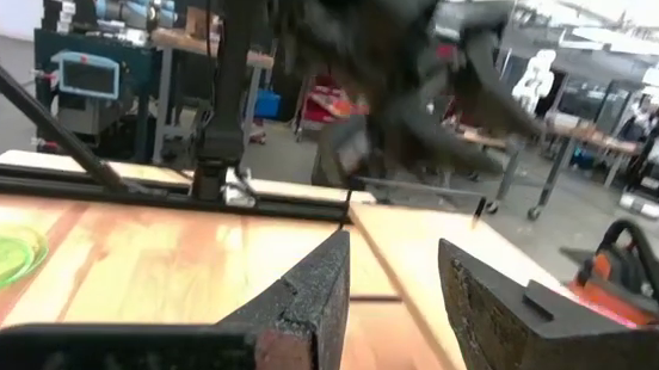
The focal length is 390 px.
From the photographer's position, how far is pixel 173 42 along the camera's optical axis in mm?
2389

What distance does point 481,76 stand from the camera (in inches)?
10.41

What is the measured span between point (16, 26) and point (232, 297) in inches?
206.03

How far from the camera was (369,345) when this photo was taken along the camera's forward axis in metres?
0.469

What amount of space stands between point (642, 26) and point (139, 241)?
19.805ft

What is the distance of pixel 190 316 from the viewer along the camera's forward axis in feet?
1.469

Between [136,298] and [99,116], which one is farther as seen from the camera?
[99,116]

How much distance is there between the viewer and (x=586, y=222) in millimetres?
3902

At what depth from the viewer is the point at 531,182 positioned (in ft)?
11.789

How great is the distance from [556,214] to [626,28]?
2.673m

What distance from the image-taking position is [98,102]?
2402mm

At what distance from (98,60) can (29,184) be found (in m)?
1.958

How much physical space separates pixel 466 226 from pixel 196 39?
250.2cm

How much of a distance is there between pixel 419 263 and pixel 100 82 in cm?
245.9

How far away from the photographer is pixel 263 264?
1.889 ft

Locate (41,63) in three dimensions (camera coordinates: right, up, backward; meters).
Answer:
(-1.609, 0.679, -2.227)

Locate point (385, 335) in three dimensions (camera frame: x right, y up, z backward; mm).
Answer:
(71, -192, -491)

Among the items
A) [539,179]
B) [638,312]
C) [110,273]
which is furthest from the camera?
[539,179]

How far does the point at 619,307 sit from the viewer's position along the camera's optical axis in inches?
62.43

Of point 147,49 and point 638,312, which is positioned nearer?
point 638,312

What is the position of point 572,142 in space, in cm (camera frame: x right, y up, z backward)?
(229.3, 40.0, -349.1)

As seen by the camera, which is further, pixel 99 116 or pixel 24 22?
pixel 24 22

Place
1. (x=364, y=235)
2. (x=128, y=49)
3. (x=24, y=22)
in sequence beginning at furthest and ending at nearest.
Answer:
1. (x=24, y=22)
2. (x=128, y=49)
3. (x=364, y=235)
